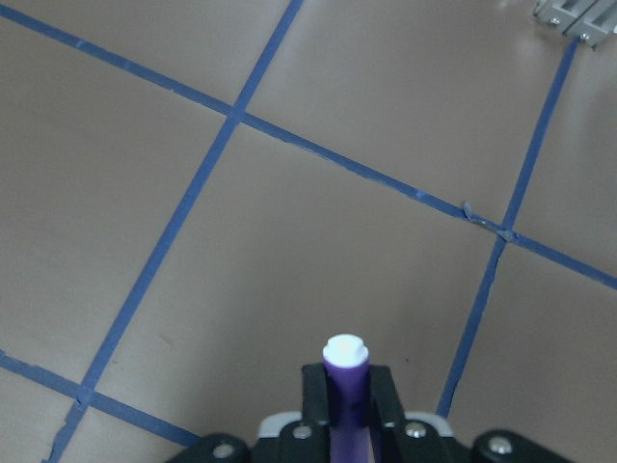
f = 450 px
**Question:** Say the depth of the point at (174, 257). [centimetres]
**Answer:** Roughly 33.7 cm.

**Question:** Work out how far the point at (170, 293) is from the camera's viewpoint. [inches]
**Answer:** Close to 13.0 in.

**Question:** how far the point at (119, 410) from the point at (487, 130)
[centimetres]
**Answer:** That's roughly 36.6 cm.

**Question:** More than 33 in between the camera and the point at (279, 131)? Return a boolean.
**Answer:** false

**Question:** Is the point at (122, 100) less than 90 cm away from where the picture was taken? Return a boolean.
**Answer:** true

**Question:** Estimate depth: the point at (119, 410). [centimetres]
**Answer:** Around 30.9 cm.

